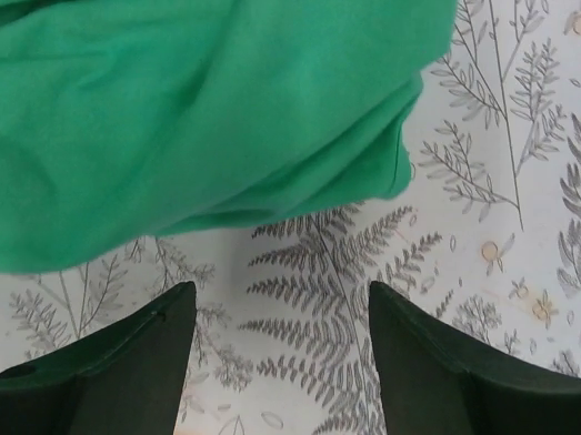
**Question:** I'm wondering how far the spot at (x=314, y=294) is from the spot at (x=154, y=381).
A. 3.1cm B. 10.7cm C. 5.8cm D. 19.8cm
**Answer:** B

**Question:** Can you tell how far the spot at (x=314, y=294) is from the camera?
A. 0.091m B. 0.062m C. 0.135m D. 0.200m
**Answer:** D

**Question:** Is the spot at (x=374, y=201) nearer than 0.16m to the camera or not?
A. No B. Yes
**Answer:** A

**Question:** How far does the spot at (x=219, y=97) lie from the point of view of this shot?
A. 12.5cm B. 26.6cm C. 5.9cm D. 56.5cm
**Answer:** A

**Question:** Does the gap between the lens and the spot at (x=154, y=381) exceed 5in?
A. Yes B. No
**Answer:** B

